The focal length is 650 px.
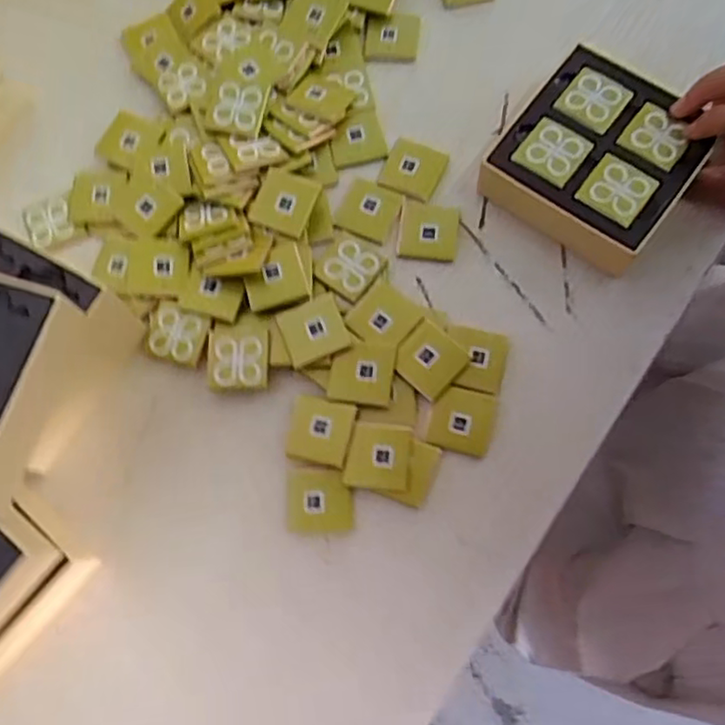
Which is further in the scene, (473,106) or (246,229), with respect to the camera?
(473,106)

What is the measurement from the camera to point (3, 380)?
0.299 m

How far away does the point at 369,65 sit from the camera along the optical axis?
0.449 meters

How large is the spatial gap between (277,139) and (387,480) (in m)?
0.227

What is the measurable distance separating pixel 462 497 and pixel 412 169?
21.1 cm

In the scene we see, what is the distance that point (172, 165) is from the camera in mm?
416

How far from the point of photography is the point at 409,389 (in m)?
0.378

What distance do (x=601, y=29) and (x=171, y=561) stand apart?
44.6 cm

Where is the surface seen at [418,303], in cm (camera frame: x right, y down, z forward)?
(3.4, -3.6, 39.7)

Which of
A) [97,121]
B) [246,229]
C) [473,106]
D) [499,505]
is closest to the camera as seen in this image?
[499,505]

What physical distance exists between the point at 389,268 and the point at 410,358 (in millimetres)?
62

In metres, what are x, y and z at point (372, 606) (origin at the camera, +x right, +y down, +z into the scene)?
(0.005, 0.132, 0.349)

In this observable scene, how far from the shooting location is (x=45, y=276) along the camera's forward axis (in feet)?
1.144

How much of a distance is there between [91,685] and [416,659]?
0.574 ft

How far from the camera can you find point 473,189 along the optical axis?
0.417 m

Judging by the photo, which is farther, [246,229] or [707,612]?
[707,612]

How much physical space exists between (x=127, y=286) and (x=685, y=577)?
1.398ft

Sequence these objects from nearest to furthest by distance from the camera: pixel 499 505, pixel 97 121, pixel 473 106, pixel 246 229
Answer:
1. pixel 499 505
2. pixel 246 229
3. pixel 473 106
4. pixel 97 121

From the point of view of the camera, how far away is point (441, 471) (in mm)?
367

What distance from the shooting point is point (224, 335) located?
0.387 metres

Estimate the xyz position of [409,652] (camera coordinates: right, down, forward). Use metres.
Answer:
(0.024, 0.152, 0.339)

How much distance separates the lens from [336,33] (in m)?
0.452
